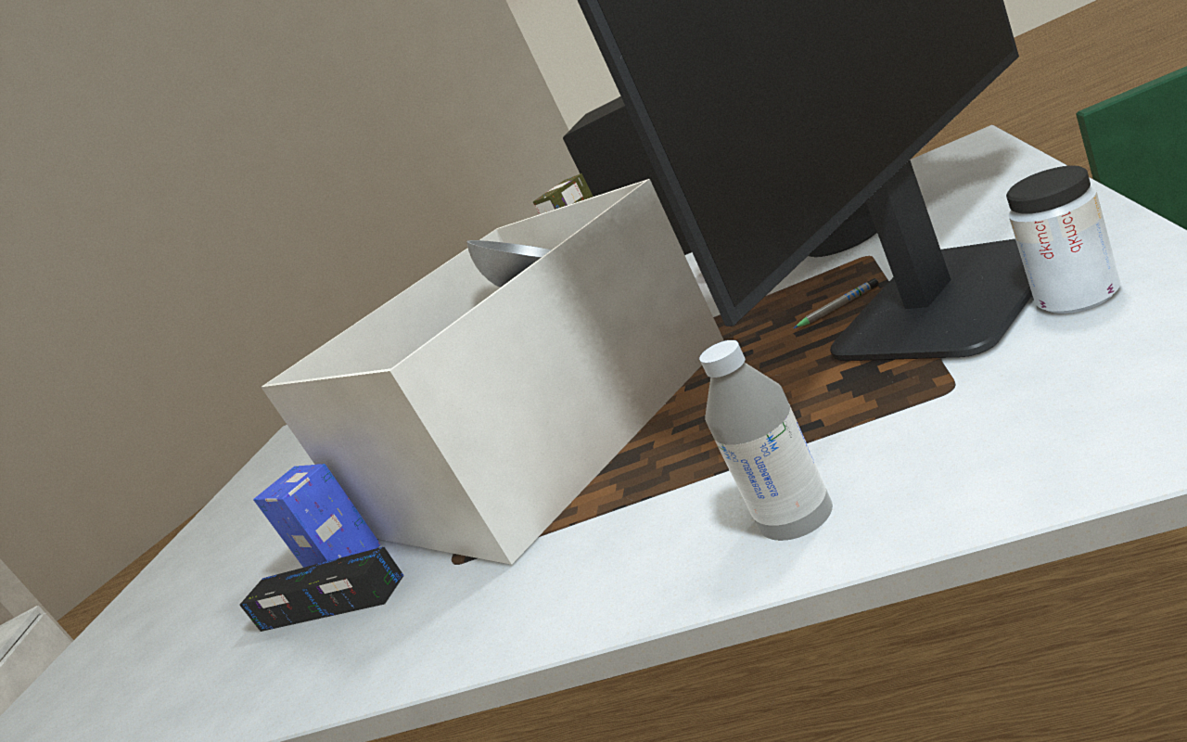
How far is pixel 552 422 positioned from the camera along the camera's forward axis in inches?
32.27

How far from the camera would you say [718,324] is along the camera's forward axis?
3.512 feet

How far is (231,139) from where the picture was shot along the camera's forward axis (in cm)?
436.8

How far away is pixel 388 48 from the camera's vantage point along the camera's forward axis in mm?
5216

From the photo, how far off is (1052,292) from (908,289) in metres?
0.14

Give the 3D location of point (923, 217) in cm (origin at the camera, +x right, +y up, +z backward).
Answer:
(32.8, 15.3, -81.6)

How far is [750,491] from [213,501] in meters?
1.17

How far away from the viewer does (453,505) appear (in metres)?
0.78

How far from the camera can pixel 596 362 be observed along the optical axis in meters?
0.86

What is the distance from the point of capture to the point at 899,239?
79.6 cm

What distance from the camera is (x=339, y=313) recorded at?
4717 mm

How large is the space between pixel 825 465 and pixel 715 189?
248mm

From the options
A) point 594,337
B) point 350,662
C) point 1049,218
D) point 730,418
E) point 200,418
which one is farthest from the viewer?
point 200,418

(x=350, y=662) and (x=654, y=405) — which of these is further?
(x=654, y=405)

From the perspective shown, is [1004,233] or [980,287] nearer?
[980,287]

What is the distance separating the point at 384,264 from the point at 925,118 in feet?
14.75

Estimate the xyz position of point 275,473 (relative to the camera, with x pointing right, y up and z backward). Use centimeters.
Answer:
(-55.4, -17.9, -143.0)
